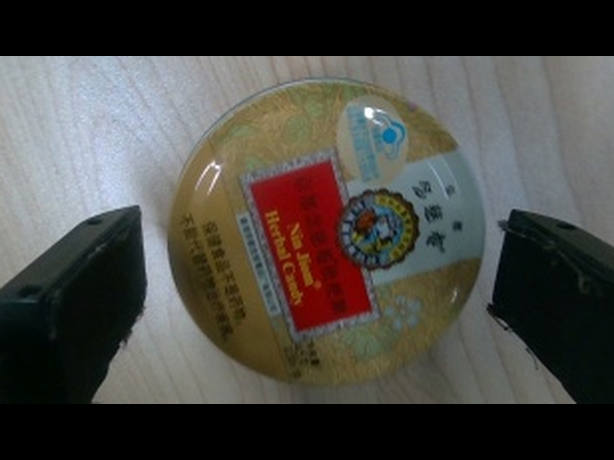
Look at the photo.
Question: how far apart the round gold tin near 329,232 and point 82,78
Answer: 73 millimetres

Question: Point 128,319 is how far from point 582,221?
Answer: 122 millimetres

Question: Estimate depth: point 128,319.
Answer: 84 millimetres

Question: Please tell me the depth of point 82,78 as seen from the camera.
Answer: 104 millimetres

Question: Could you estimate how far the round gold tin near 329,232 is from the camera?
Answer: 96 millimetres

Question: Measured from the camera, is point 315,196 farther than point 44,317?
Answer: Yep

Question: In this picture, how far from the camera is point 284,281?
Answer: 98 millimetres

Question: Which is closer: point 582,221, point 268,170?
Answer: Point 268,170

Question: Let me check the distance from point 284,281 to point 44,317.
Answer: 50 millimetres

